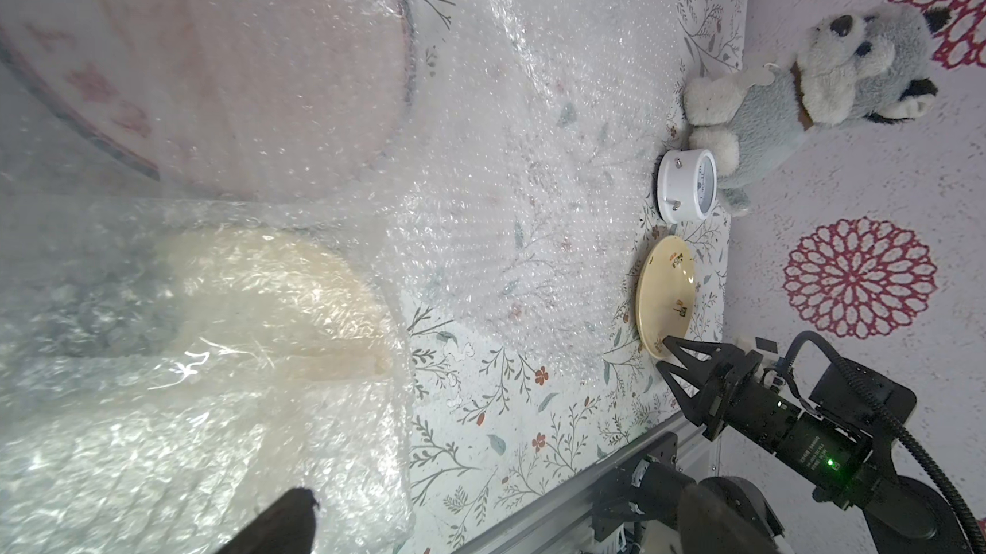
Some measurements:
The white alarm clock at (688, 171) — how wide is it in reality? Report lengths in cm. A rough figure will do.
Looks like 7 centimetres.
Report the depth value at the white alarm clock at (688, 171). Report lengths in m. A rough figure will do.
Maybe 0.46 metres.
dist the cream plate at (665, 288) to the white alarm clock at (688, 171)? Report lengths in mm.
137 millimetres or so.
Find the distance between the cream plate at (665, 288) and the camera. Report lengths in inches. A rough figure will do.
20 inches or so.
